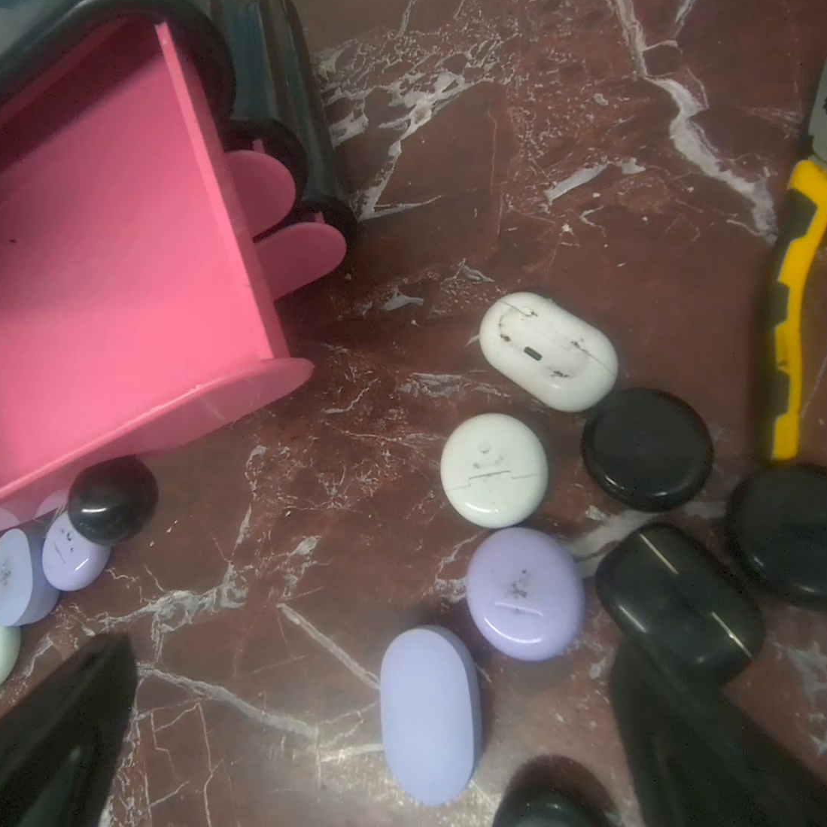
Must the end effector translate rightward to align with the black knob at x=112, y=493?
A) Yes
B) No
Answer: B
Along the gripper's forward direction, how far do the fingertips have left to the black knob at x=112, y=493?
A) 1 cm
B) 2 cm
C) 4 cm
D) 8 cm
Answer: D
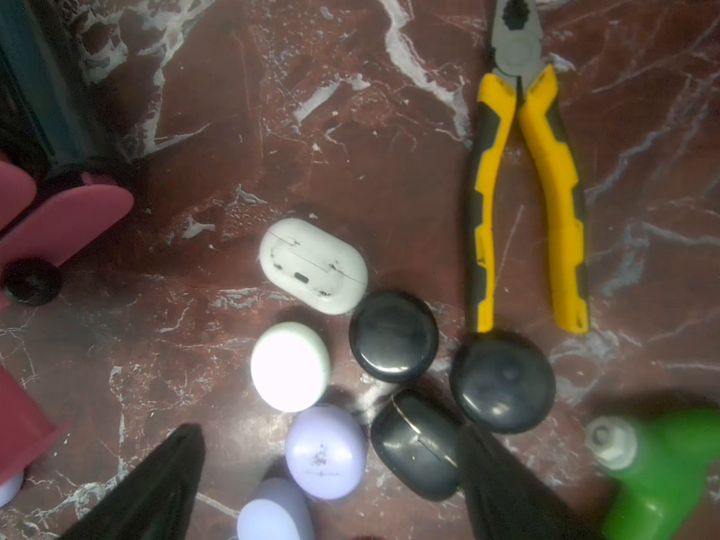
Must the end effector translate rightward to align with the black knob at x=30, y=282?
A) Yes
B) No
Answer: B
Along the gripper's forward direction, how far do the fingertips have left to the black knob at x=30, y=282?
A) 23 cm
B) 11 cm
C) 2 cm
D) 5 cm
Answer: B
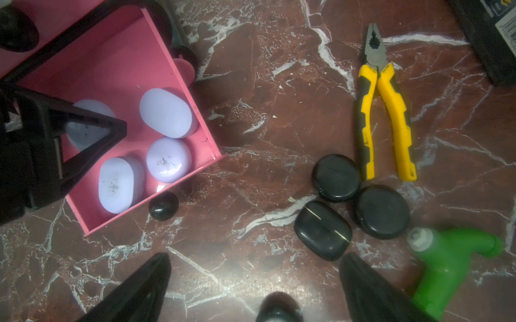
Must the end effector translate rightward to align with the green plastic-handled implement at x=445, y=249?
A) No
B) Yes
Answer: B
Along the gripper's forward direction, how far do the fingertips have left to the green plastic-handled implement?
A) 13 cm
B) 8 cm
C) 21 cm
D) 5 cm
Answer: D
